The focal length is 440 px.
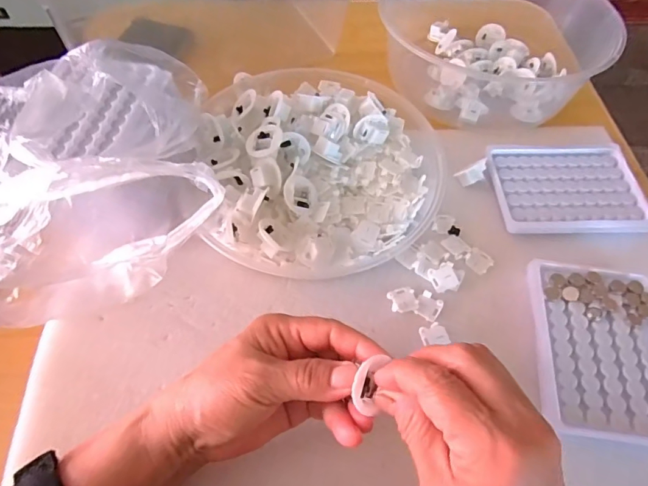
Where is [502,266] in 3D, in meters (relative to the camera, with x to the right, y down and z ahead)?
(0.148, 0.019, 0.368)

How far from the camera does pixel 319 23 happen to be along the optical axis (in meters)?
0.559

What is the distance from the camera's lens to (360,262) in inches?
13.43

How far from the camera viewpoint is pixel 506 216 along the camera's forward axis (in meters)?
0.386

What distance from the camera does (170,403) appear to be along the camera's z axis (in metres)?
0.254

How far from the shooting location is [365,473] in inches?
11.50

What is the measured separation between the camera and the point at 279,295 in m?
0.356

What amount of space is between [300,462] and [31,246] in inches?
8.20

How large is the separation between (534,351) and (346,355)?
159 millimetres

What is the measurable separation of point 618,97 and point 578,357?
1.676 meters

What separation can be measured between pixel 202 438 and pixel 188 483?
5.5 cm

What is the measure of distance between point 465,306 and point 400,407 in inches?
5.92

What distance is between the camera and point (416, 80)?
1.646ft

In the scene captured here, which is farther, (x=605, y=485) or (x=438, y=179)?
(x=438, y=179)

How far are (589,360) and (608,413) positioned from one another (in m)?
0.036

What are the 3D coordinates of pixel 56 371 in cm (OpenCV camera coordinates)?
(-18.9, 9.0, 31.2)

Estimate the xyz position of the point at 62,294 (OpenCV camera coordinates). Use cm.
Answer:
(-19.1, 3.8, 32.4)

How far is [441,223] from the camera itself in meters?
0.392

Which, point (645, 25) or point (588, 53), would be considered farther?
point (645, 25)

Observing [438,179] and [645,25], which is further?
[645,25]

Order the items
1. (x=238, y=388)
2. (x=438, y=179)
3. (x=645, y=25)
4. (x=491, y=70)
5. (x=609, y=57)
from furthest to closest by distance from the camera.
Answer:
(x=645, y=25) → (x=491, y=70) → (x=609, y=57) → (x=438, y=179) → (x=238, y=388)

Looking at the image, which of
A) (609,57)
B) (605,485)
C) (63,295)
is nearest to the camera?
(605,485)

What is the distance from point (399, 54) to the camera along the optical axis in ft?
1.693
